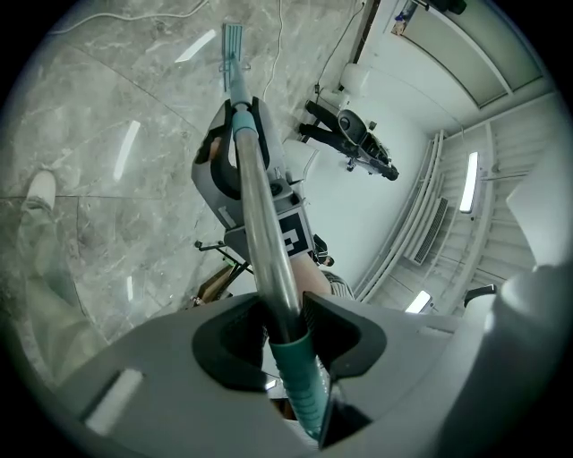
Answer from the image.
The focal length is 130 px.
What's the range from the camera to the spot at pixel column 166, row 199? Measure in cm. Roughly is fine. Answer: Around 58 centimetres.
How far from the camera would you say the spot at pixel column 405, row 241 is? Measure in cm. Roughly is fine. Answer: It's roughly 203 centimetres from the lens.
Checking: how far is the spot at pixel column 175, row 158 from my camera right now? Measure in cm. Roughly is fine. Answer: Approximately 50 centimetres.
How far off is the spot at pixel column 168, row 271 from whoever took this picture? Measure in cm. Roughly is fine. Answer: Depth: 87 centimetres.
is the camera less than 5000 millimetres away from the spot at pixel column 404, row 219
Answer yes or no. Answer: Yes
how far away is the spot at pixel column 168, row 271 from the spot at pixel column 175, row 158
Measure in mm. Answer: I'd say 891 millimetres.
